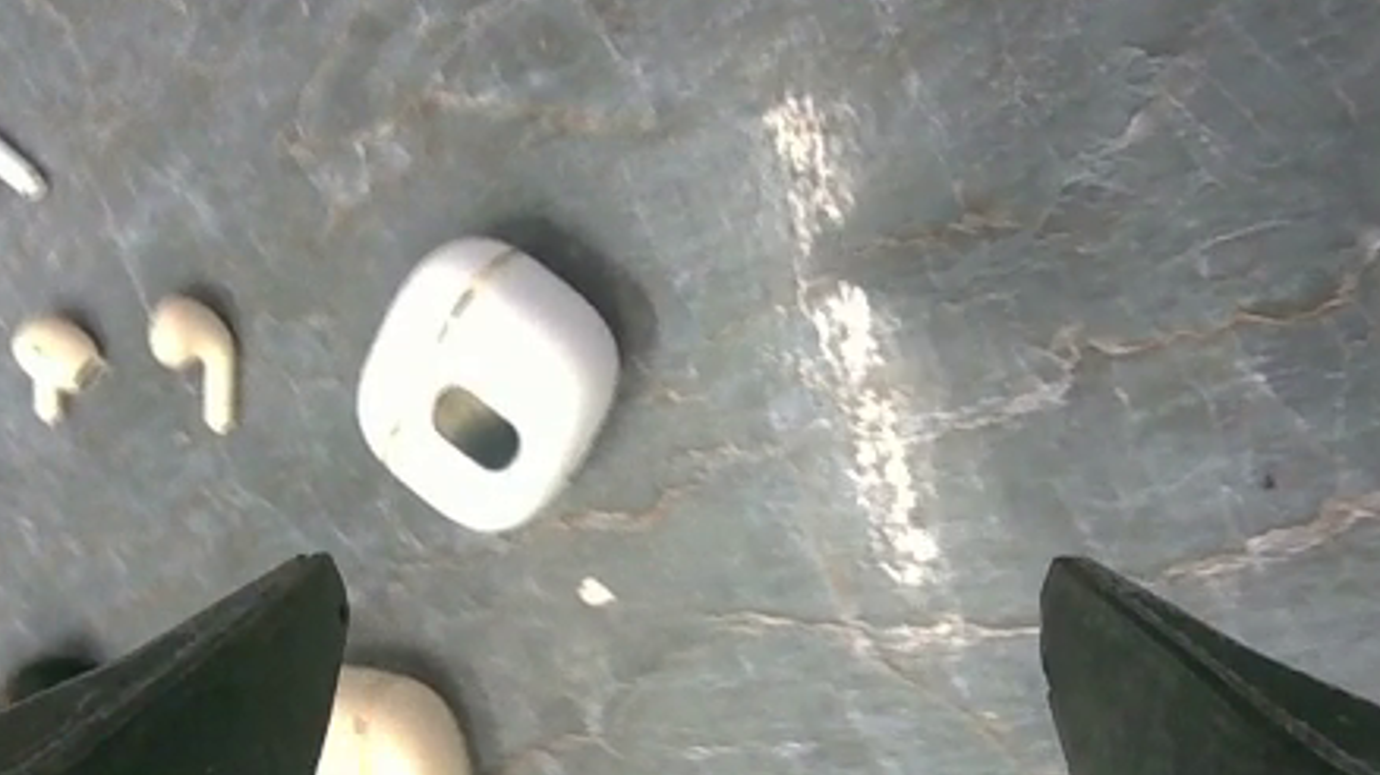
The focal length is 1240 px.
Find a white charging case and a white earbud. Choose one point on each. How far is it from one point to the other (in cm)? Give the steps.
White charging case: pixel (493, 373), depth ≈ 21.9 cm
White earbud: pixel (190, 335), depth ≈ 26.7 cm
Offset across the image ≈ 7.5 cm
Depth offset = 26.7 - 21.9 = 4.8 cm
Straight-line distance = √(offset across the image² + depth offset²) = √(7.5² + 4.8²) = 8.9 cm
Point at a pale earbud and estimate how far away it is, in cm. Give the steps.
Location: (58, 357)
Edge pixels: (13, 335), (80, 389)
Size in pixels = √((80 - 13)² + (389 - 335)²) = 86 px
Actual size ≈ 1.9 cm
Distance = focal length · actual size / size in pixels = 1240 · 1.9 / 86 = 27.4 cm
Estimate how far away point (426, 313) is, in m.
0.221
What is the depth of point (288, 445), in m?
0.278
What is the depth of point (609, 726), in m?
0.267
